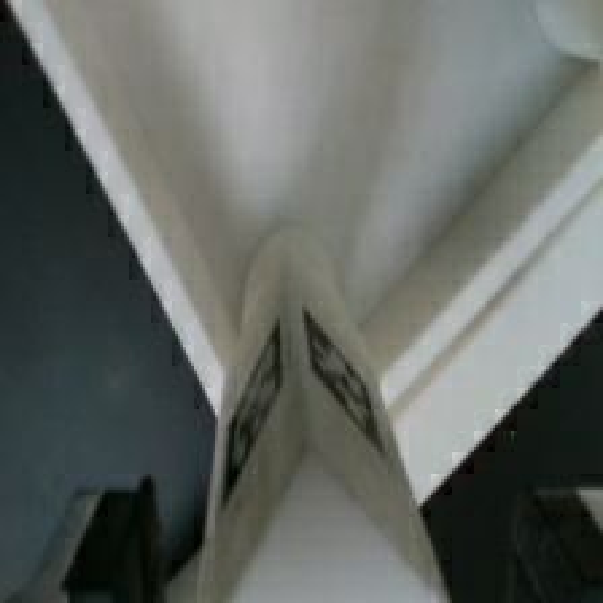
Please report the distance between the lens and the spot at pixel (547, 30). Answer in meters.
0.139m.
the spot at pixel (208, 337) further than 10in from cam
No.
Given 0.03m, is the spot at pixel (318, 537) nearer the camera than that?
No.
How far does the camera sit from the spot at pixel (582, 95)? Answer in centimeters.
13.8cm.
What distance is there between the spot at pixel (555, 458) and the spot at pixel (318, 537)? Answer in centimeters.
15.6cm.
